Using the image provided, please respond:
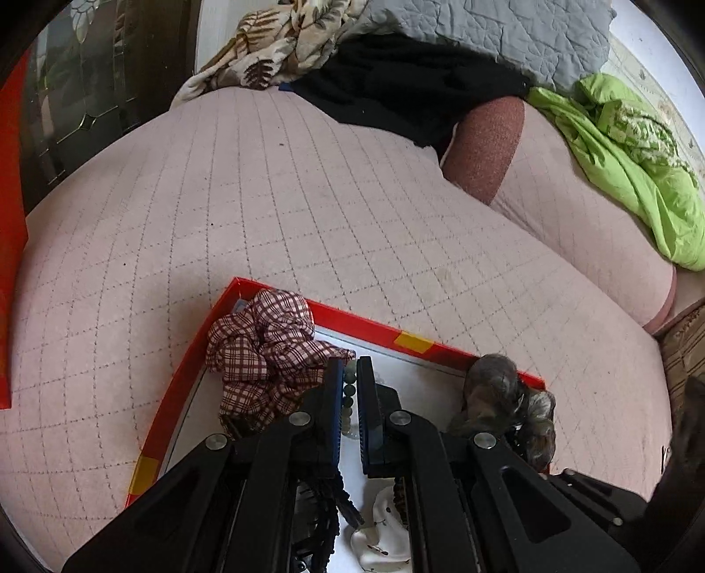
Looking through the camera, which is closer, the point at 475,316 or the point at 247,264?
the point at 247,264

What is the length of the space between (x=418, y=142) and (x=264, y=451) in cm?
51.4

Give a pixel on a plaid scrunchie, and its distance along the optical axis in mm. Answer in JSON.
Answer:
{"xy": [261, 343], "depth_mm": 145}

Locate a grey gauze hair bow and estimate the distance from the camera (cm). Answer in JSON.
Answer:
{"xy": [494, 388], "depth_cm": 13.6}

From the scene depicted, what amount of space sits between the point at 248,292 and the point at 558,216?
52.1cm

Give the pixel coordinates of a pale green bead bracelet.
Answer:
(350, 390)

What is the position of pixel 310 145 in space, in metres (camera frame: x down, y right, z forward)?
(-0.209, -0.057, 0.335)

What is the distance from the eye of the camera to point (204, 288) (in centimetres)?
18.8

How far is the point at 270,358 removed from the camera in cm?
13.7

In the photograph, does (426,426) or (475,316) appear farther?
(475,316)

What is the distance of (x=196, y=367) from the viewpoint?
14.0 centimetres

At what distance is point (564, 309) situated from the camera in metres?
0.30

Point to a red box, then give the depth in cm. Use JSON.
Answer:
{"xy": [353, 317], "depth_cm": 17.3}

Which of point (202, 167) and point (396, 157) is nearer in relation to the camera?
point (202, 167)

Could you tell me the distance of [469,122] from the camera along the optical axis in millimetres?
380

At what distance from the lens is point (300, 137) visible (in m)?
0.34

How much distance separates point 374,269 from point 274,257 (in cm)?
8.9

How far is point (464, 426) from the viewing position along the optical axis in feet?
0.43

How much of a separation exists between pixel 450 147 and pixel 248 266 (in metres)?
0.43

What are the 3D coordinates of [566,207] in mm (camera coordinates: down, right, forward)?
(-161, 400, 364)

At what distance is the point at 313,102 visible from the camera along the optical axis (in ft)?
1.35

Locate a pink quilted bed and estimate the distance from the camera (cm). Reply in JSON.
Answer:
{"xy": [264, 199], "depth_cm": 26.0}
